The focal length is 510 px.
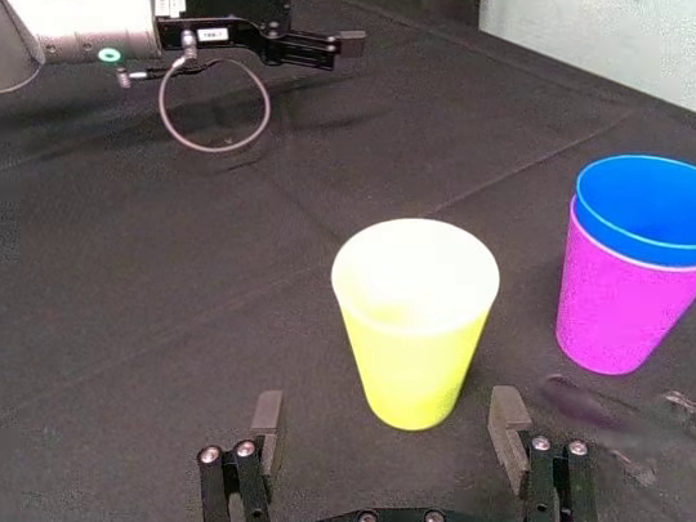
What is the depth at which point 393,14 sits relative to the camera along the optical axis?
673 millimetres

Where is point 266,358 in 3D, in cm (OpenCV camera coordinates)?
(-4.3, 5.2, 27.0)

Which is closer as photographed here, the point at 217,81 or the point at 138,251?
the point at 138,251

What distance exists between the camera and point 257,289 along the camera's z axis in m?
0.310

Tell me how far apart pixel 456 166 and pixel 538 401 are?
0.684 ft

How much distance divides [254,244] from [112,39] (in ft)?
0.570

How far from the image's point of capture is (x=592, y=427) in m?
0.229

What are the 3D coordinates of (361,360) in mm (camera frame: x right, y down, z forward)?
(6, 41, 212)

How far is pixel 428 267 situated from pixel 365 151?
0.715 feet

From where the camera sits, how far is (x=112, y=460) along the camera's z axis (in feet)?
0.765

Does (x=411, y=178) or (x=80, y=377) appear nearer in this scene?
(x=80, y=377)

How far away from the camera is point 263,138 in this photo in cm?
44.5

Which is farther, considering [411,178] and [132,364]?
[411,178]

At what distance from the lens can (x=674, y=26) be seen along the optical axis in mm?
666

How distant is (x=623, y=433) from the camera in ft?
0.741

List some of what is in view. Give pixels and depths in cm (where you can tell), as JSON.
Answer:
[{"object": "purple cup", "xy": [615, 307], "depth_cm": 21.3}, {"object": "yellow-green cup", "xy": [414, 320]}, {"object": "blue cup", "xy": [660, 205], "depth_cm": 23.2}]

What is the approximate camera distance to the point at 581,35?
2.606 ft

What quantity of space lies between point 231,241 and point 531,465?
247mm
